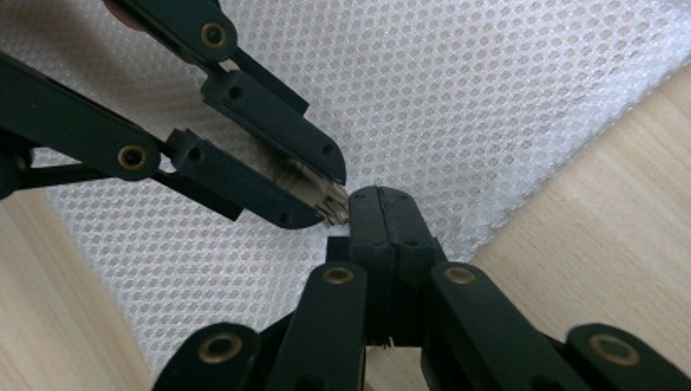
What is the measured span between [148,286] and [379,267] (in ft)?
0.31

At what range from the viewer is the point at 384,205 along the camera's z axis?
83 millimetres

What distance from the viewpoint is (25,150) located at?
0.225ft

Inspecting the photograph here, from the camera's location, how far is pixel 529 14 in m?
0.11

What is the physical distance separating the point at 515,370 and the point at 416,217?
0.04 metres

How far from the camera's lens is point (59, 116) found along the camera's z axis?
66 mm

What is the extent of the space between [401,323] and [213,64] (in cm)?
6.9

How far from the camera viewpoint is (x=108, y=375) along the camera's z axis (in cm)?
12.0

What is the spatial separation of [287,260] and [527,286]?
2.86 inches

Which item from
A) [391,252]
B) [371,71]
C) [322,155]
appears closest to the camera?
[391,252]

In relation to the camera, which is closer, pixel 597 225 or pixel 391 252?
pixel 391 252

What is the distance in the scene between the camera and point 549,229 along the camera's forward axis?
0.11m

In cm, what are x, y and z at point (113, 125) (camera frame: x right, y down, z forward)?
(-4.5, -1.4, 7.0)

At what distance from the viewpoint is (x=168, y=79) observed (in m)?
0.13

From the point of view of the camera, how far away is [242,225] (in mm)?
119

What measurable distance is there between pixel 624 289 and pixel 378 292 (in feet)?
0.27

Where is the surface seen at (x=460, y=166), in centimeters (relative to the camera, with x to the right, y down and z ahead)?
(3.5, -0.9, 11.0)

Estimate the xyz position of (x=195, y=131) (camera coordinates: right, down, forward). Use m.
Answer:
(-0.051, -0.021, 0.123)

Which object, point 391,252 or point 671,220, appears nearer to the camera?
point 391,252

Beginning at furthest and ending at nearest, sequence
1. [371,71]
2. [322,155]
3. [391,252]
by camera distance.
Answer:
[371,71] > [322,155] > [391,252]

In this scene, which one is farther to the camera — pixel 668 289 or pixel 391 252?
pixel 668 289

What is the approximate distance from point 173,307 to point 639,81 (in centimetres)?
15.7

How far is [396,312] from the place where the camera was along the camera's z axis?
0.07 meters
